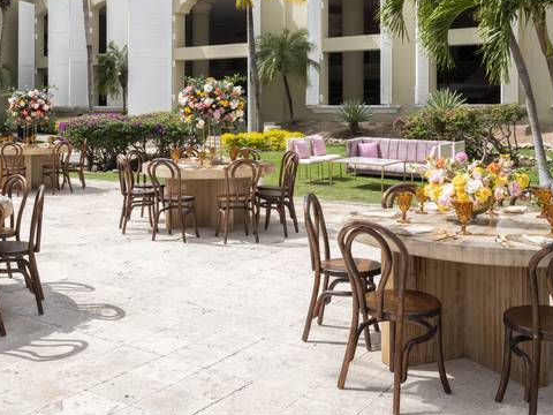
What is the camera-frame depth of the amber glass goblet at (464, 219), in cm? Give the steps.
Edge pixels: (463, 200), (465, 234)
True size across the line of sight ≈ 21.6 cm
Apparent size = √((465 - 463)² + (234 - 200)²) = 34 px
Focal length ≈ 660 px
Depth = focal length · true size / apparent size = 660 · 21.6 / 34 = 419.3 cm
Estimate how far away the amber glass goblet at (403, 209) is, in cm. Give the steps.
Edge pixels: (408, 191), (401, 222)
True size across the line of sight ≈ 22.7 cm
Apparent size = √((408 - 401)² + (222 - 191)²) = 32 px
Depth = focal length · true size / apparent size = 660 · 22.7 / 32 = 468.2 cm
